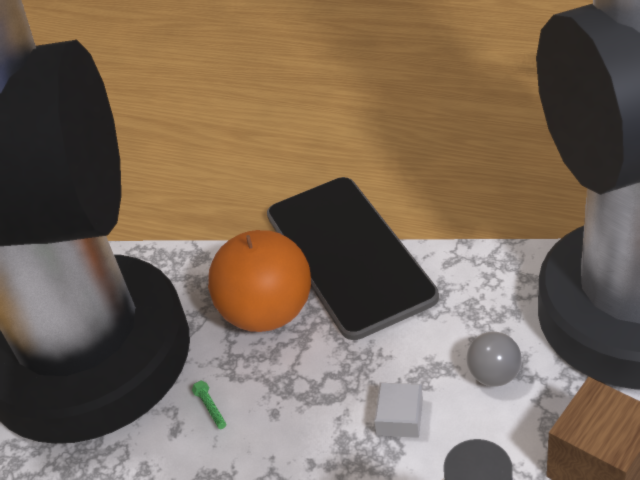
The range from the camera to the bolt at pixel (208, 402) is 61.6 centimetres.
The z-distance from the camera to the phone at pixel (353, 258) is 69.0 centimetres.
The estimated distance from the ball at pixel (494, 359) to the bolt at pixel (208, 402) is 18.4 centimetres.
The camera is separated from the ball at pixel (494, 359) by 58.1 centimetres.
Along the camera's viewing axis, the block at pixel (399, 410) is 58.0 centimetres out.
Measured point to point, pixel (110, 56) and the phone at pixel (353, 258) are 40.0 centimetres apart.
